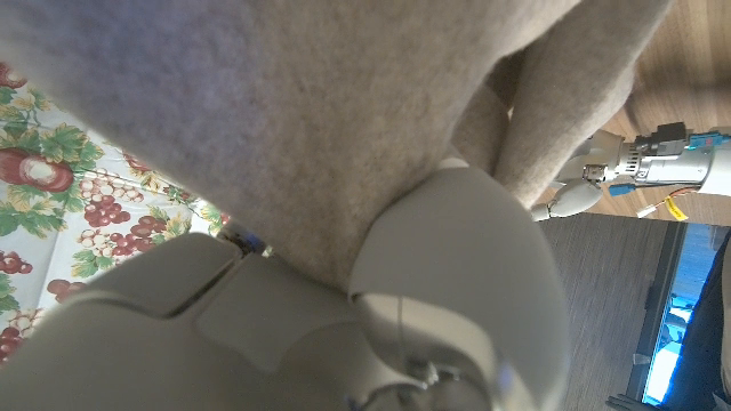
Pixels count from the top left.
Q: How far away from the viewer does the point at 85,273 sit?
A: 19.5 inches, roughly.
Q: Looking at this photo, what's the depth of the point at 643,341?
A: I'd say 54.7 inches.
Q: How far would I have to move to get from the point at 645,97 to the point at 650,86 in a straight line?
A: Estimated: 0.9 inches.
